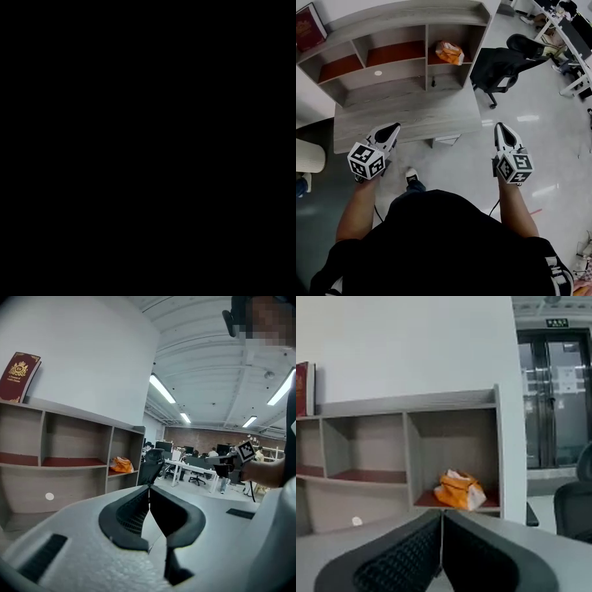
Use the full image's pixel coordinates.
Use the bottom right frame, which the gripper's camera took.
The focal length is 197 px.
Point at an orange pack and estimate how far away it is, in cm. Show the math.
Pixel: (460, 490)
Opposite edges: (439, 485), (485, 500)
Span in the image = √((485 − 439)² + (500 − 485)²) = 48 px
True span ≈ 13.8 cm
Depth = focal length × true span / span in the image = 197 × 13.8 / 48 = 56.6 cm
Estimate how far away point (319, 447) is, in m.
0.76
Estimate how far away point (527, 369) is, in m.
3.22
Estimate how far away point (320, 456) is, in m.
0.75
